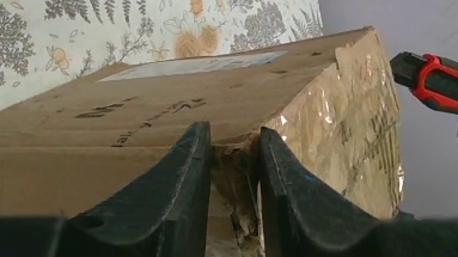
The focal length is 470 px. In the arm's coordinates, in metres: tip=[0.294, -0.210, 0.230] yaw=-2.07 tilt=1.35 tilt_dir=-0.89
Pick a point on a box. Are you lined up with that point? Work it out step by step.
Box: pixel (61, 150)
Spot straight below the gripper: (81, 147)
Gap right in the image ≈ -0.004 m
Gap up in the image ≈ -0.001 m
Image right, in the arm's axes = (cos(yaw), sin(yaw)) = (cos(-2.07), sin(-2.07)) = (-0.479, -0.878)
Image up, in the arm's axes = (-sin(yaw), cos(yaw)) = (0.878, -0.479)
Move = gap right · image right + gap up · image up = -0.004 · (-0.479, -0.878) + (-0.001) · (0.878, -0.479) = (0.001, 0.004) m
New position = tip + move = (0.294, -0.210) + (0.001, 0.004) = (0.295, -0.206) m
Distance to move = √(0.001² + 0.004²) = 0.004 m
Lined up (within 0.02 m)? 0.004 < 0.02, so yes
